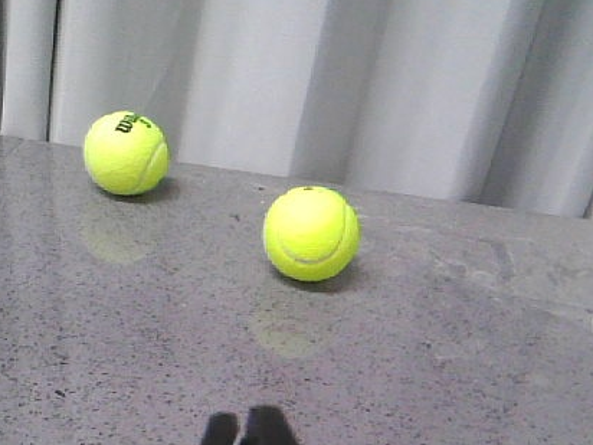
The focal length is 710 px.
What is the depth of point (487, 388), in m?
0.418
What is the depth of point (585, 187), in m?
0.697
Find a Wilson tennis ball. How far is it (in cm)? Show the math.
Location: (311, 232)
Opposite edges: (264, 234), (359, 234)
Size in the image = 359 - 264 = 95 px
Actual size ≈ 6.5 cm
Distance from the camera = focal length * actual size / size in the image = 710 * 6.5 / 95 = 48.6 cm
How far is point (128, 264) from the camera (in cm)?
48.6
